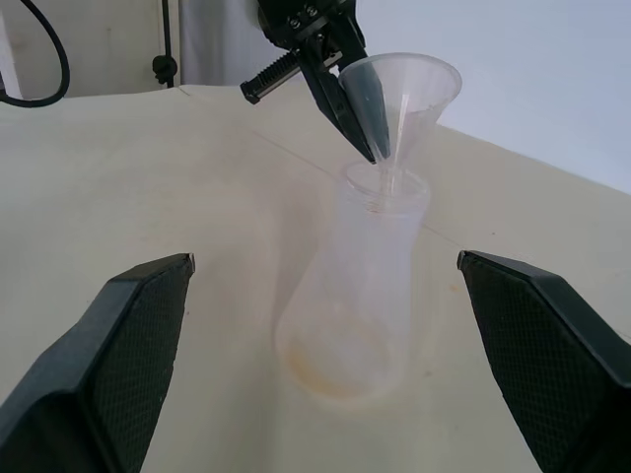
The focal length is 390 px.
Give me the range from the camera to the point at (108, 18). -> 894 millimeters.
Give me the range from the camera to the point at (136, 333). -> 67 millimeters.
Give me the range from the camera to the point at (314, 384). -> 241 millimeters.
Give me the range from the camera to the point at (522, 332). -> 73 millimeters.
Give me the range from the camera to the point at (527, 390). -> 71 millimeters.
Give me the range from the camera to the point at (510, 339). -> 77 millimeters.
